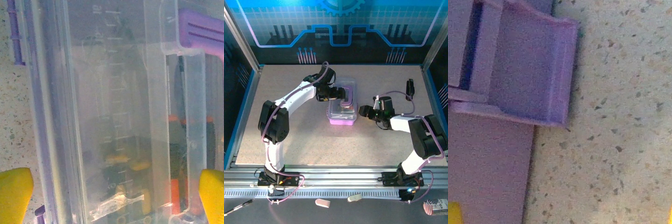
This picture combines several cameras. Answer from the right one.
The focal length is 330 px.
The photo places the spot at pixel 491,3 at a depth of 0.123 m.
Looking through the camera, the spot at pixel 481,103 is about 0.124 m away.
From the lens, the latch at 500,60 is about 0.132 m away.
The depth at the spot at pixel 512,85 is 0.136 m.
Seen from the camera, the spot at pixel 649,192 lies at a depth of 0.121 m.
